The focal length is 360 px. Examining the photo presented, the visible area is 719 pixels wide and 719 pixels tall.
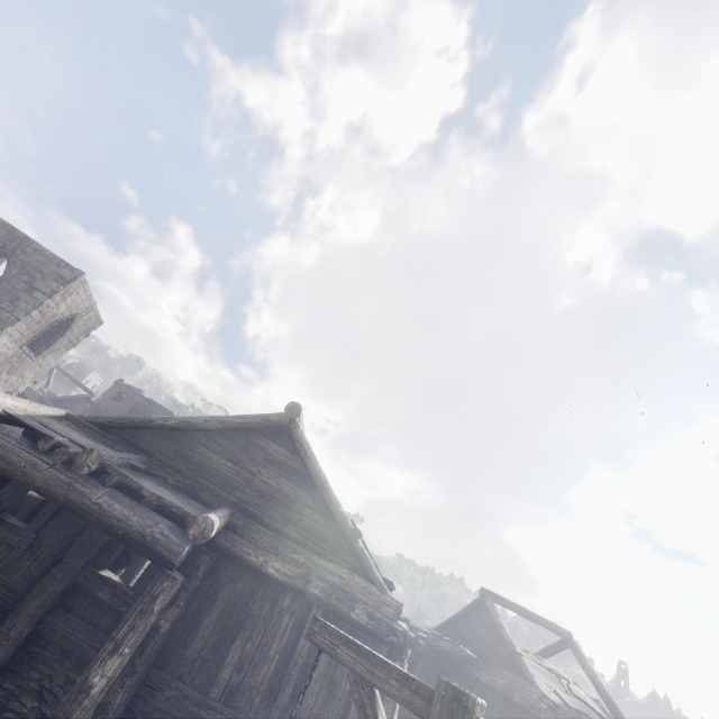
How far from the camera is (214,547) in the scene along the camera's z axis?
7852mm

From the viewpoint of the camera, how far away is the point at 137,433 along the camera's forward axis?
28.2ft

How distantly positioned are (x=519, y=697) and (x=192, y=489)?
15.1 metres

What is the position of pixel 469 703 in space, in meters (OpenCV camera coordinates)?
(0.75, 2.37, 2.47)

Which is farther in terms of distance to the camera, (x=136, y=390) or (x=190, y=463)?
(x=136, y=390)

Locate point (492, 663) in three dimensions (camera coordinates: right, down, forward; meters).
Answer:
(5.87, 13.40, 15.85)

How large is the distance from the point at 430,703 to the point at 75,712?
5097mm

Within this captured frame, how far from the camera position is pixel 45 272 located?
61.4 ft

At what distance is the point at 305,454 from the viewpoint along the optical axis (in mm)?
8984

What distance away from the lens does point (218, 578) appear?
299 inches

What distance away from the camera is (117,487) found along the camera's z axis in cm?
640

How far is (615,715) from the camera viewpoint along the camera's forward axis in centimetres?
1476

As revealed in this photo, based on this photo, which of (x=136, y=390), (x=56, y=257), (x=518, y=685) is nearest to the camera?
(x=518, y=685)

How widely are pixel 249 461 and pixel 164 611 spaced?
10.5 feet

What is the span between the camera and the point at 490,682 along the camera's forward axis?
15.0 m

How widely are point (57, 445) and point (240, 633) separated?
5000 millimetres

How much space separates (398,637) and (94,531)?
6678 mm

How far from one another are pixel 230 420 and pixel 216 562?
3.09 metres

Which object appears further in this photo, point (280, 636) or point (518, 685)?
point (518, 685)

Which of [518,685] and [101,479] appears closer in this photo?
[101,479]

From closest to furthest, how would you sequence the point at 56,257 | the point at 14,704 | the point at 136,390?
1. the point at 14,704
2. the point at 56,257
3. the point at 136,390

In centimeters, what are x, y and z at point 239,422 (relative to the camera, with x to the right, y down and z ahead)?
(-298, 158, 895)

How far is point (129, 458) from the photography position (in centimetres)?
734
